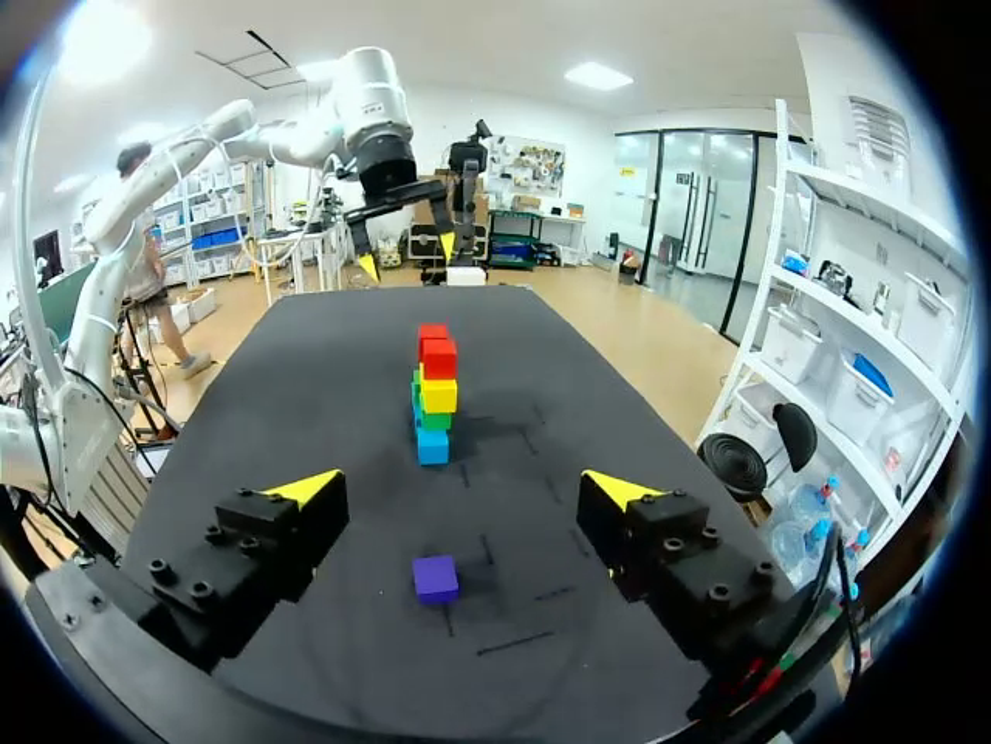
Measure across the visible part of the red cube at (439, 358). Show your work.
True span ≈ 3.7 cm
Edge pixels: (439, 340), (439, 378)
Apparent span = 378 - 340 = 38 px
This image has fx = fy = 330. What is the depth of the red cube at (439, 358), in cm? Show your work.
Distance from the camera = focal length · true span / apparent span = 330 · 3.7 / 38 = 32.1 cm
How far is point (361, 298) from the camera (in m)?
0.746
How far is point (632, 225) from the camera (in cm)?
408.0
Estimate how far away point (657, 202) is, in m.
3.537
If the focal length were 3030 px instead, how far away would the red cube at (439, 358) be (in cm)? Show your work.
Distance from the camera = focal length · true span / apparent span = 3030 · 3.7 / 38 = 295.0 cm
